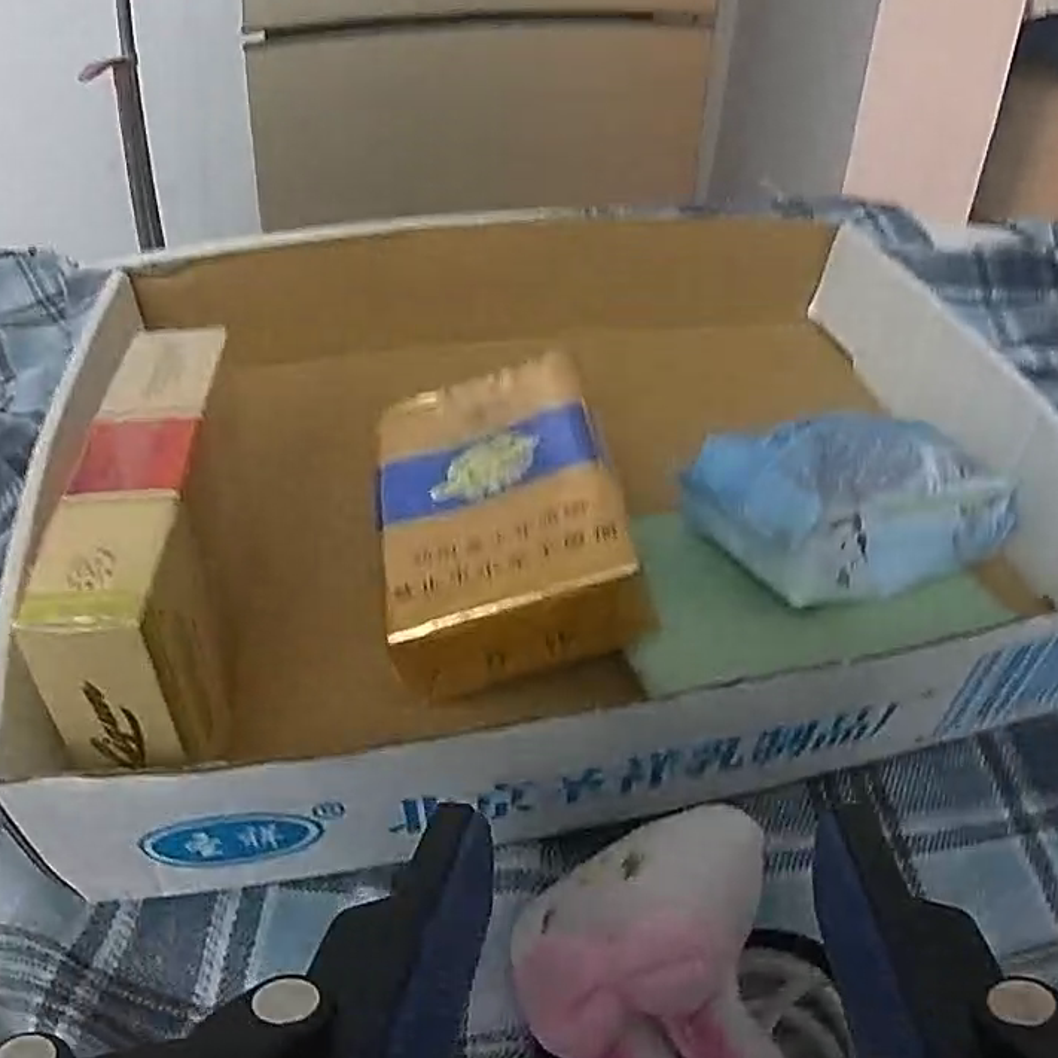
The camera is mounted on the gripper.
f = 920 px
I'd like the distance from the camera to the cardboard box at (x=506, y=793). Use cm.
Around 14.3 centimetres.

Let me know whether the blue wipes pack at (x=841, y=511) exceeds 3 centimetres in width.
yes

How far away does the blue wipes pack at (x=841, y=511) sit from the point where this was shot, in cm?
Estimated at 19.4 centimetres.

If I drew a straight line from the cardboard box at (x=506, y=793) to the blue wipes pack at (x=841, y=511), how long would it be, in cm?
Estimated: 9.6 centimetres.

